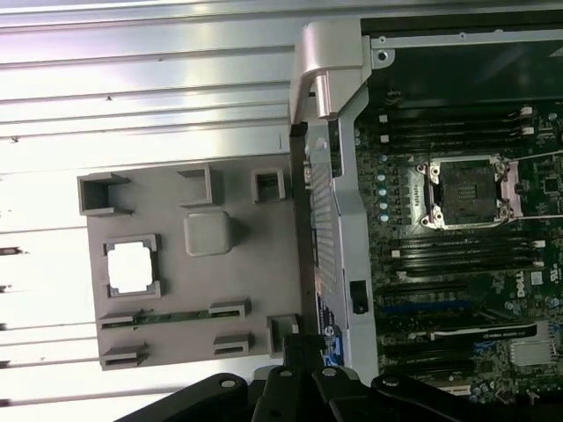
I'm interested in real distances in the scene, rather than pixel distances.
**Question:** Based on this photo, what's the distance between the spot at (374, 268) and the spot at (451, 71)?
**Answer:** Roughly 0.192 m in a straight line.

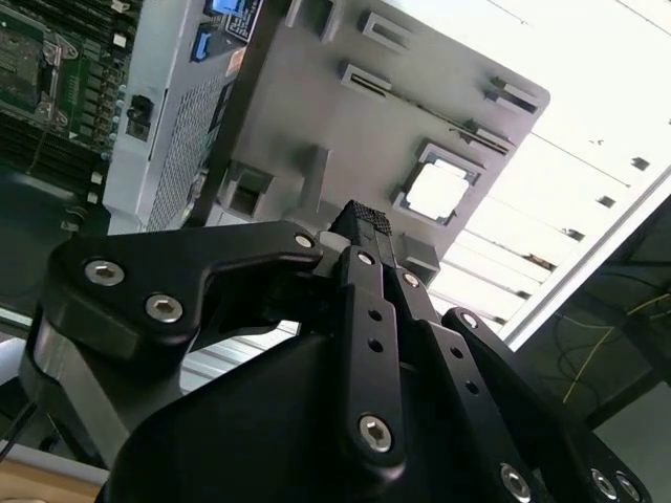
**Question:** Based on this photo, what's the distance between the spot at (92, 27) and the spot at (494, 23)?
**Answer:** Roughly 0.294 m in a straight line.

